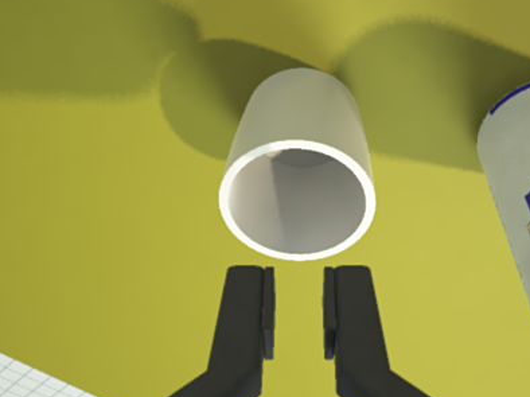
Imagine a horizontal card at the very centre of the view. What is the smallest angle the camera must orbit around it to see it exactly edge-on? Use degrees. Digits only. 50
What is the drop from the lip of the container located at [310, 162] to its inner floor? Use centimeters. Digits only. 5.1
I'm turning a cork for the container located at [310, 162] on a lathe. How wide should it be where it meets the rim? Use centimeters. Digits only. 4.8
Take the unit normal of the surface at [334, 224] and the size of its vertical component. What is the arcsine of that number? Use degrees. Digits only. 1
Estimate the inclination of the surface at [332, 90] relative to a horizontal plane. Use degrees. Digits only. 84
